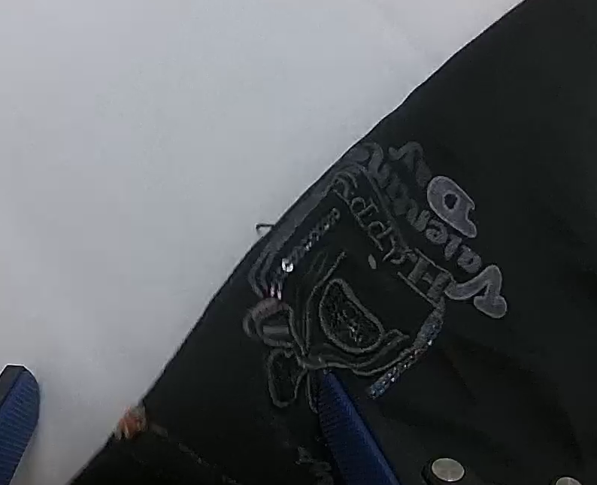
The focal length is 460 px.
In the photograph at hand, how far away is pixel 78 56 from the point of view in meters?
0.164

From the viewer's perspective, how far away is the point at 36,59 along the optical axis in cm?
15.9

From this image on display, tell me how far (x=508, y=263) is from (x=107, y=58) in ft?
0.573

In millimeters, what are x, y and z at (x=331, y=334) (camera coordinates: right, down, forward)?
(11, 28, 146)

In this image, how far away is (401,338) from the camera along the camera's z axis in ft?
0.493

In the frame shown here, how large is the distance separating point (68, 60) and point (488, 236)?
177 millimetres

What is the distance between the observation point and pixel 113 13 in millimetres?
175

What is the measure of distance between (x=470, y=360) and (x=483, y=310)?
0.72 inches

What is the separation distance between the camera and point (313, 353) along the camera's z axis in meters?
0.142

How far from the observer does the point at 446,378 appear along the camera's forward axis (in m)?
0.150

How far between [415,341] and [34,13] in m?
0.204

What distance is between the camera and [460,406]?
149mm

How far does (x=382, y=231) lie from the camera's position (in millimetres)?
163

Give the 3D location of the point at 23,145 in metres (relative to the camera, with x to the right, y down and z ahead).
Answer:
(-0.098, -0.037, 0.146)

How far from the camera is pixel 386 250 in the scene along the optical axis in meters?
0.161

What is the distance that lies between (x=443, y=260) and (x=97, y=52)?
0.508 feet

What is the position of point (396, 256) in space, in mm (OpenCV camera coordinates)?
(34, 5, 161)

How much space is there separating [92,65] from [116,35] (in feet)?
0.061
